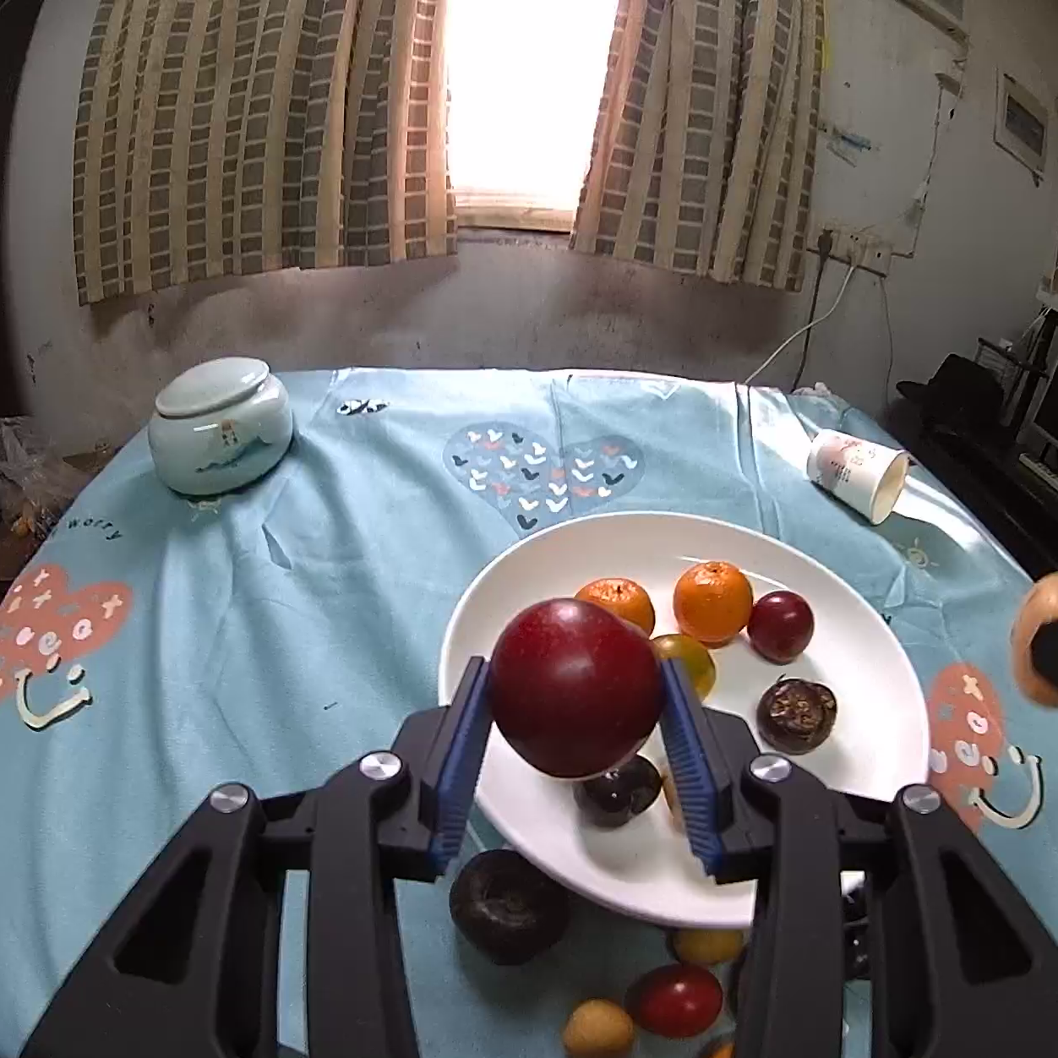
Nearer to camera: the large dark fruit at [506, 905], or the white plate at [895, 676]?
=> the large dark fruit
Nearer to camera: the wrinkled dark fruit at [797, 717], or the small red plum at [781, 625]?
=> the wrinkled dark fruit
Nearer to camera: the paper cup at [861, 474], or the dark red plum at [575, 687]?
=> the dark red plum
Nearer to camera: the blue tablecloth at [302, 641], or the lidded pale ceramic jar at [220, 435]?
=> the blue tablecloth
